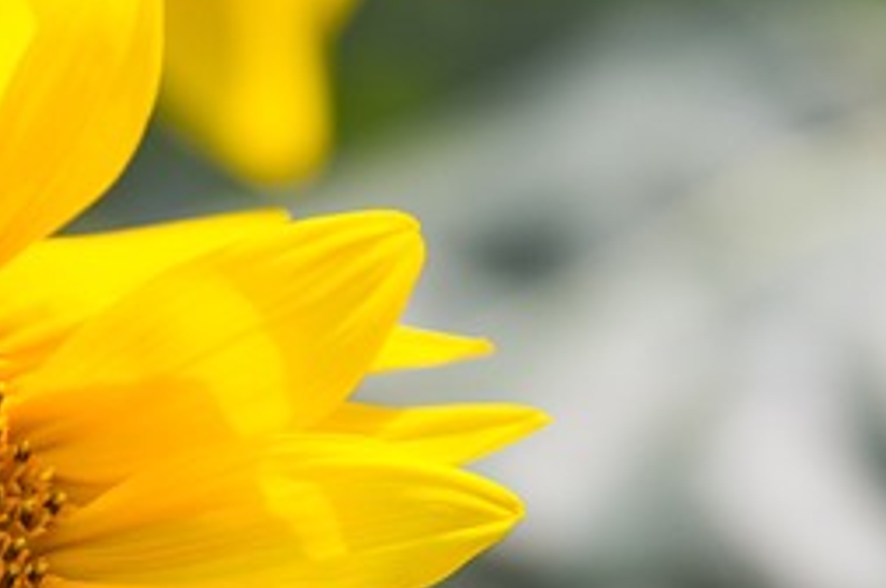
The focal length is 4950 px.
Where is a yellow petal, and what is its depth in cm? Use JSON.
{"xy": [274, 530], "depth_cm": 46.3}
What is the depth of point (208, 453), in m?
0.470
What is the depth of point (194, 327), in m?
0.466
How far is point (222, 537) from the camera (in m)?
0.466
